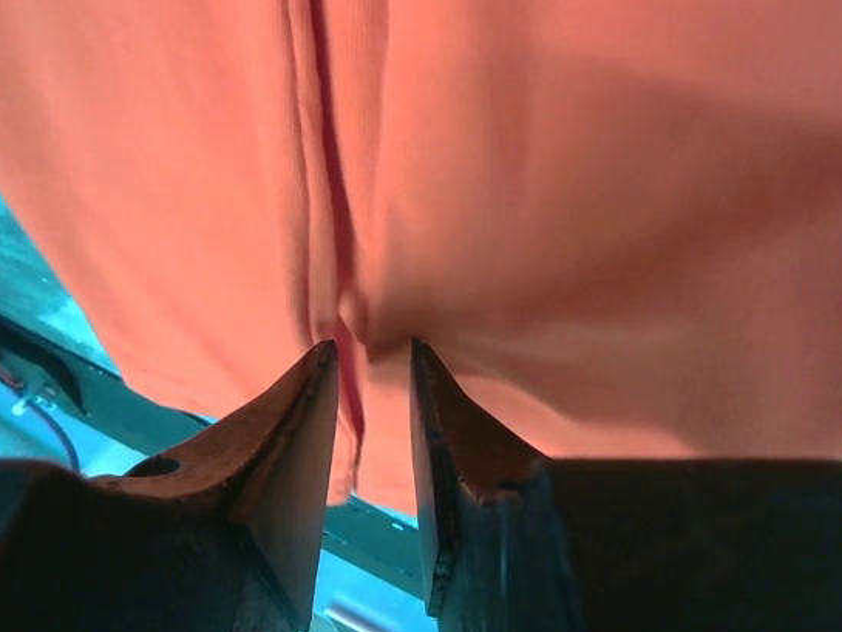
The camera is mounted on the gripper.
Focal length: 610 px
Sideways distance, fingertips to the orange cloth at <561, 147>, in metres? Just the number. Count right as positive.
0.031
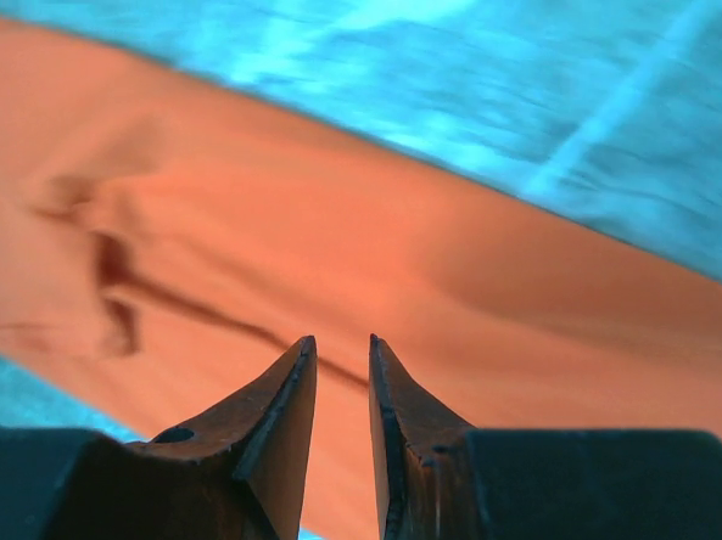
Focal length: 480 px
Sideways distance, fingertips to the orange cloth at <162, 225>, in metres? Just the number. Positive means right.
-0.088
